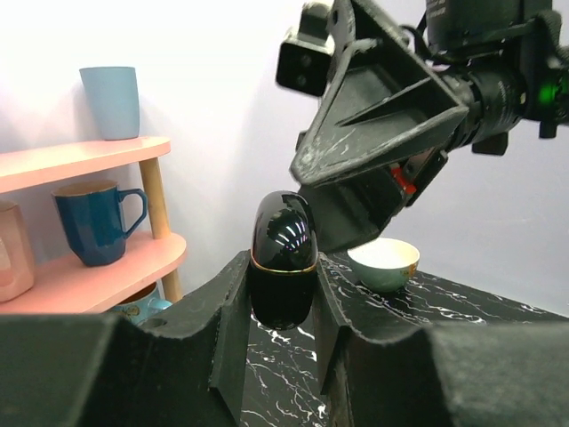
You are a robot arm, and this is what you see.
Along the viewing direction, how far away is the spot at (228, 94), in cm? 73.7 cm
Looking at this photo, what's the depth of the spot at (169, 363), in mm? 47 mm
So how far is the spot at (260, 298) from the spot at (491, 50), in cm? 23.3 cm
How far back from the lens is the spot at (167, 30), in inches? 24.1 in
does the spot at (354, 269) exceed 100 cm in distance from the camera no
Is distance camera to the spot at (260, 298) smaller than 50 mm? no
